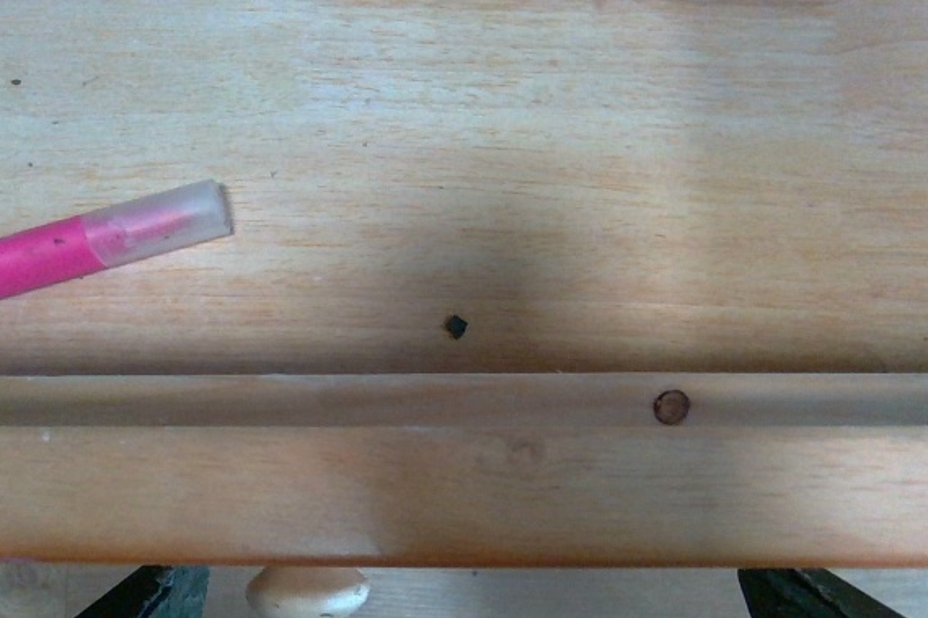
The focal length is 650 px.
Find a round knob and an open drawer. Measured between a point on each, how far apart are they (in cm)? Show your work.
Round knob: pixel (310, 594), depth ~ 12.3 cm
Open drawer: pixel (406, 473), depth ~ 6.7 cm
Gap in the image plane ~ 3.5 cm
Depth gap = 12.3 - 6.7 = 5.6 cm
Straight-line distance = sqrt(gap in the image plane**2 + depth gap**2) = sqrt(3.5**2 + 5.6**2) = 6.6 cm
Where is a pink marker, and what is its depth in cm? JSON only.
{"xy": [49, 256], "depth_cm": 16.0}
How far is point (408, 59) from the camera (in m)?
0.17
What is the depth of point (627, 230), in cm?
16.7
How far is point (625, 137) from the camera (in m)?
0.17
